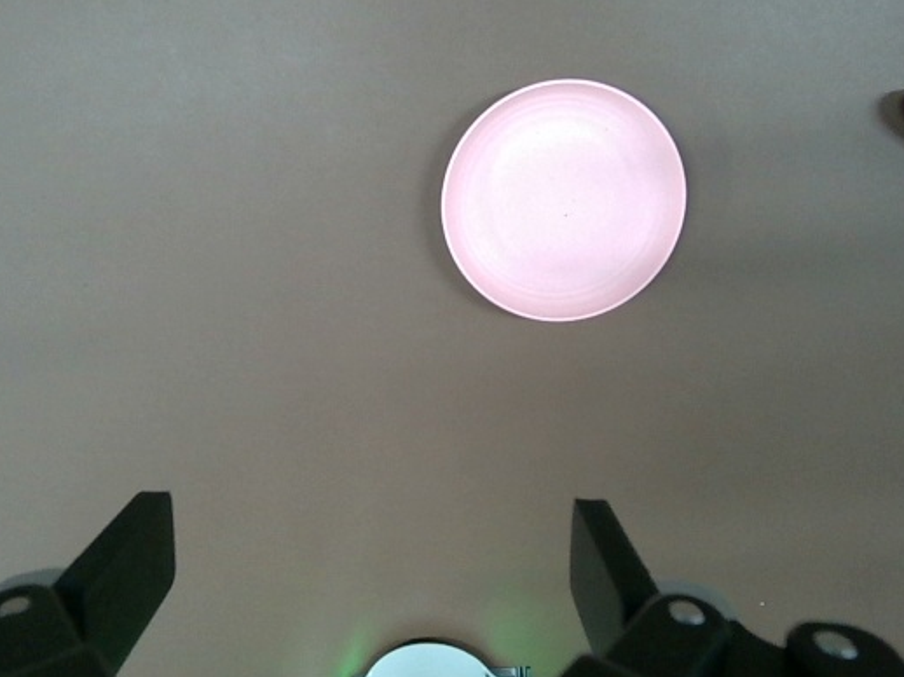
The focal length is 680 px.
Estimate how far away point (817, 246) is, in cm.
57.9
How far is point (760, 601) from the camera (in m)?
0.676
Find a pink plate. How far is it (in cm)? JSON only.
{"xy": [562, 196], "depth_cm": 56.8}
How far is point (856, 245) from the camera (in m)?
0.578
